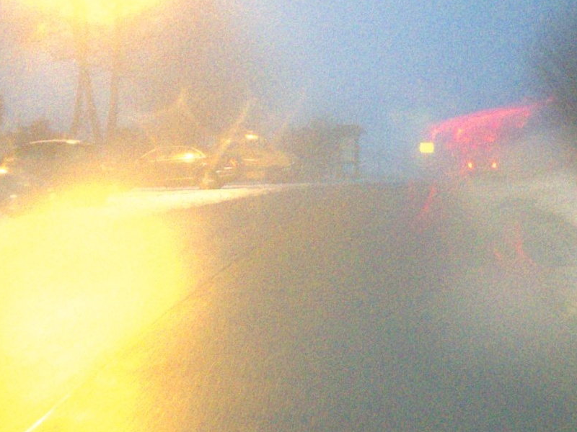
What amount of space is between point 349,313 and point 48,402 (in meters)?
3.72

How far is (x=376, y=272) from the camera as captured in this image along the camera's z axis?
1332cm

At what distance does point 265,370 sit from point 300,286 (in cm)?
420

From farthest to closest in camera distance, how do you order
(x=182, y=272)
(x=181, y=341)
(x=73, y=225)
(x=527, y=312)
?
(x=73, y=225) → (x=182, y=272) → (x=527, y=312) → (x=181, y=341)

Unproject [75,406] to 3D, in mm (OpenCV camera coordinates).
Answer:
(-1219, 1040, 6841)

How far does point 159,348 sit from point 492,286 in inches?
188

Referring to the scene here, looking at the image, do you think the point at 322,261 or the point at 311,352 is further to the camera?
the point at 322,261

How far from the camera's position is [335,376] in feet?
24.9

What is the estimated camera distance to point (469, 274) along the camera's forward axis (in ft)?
44.3

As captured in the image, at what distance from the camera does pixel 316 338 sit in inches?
357

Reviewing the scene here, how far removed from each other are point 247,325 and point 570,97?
22190mm

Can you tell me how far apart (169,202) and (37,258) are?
43.6ft

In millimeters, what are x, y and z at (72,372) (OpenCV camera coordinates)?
(-1389, 961, 7674)

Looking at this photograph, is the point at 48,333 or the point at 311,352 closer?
the point at 311,352

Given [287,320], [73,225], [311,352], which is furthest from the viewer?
[73,225]

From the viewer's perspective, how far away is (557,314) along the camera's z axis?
10.1 meters

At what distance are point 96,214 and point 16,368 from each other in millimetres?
14584

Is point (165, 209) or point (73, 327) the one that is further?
point (165, 209)

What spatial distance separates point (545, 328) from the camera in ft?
31.0

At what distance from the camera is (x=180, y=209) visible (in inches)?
995

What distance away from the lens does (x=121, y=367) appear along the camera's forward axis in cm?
796

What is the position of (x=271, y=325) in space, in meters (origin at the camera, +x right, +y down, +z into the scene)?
(-0.13, 0.85, 9.57)

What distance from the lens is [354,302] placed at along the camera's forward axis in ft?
35.6
